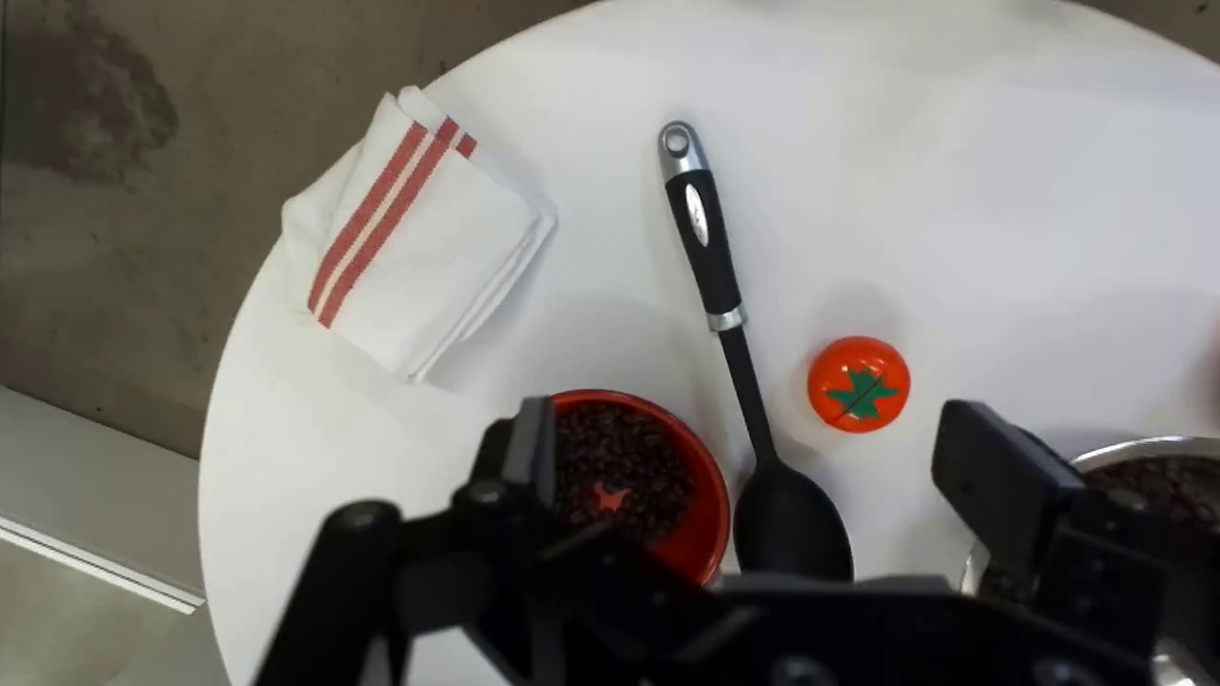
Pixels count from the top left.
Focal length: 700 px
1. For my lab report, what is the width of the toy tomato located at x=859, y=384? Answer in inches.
2.3 in
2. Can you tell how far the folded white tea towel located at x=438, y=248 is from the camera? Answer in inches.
17.3 in
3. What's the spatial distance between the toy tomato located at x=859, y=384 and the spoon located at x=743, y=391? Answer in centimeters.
6.9 cm
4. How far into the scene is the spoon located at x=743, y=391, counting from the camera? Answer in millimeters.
442 mm
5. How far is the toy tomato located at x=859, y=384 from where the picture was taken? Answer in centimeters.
41.1 cm
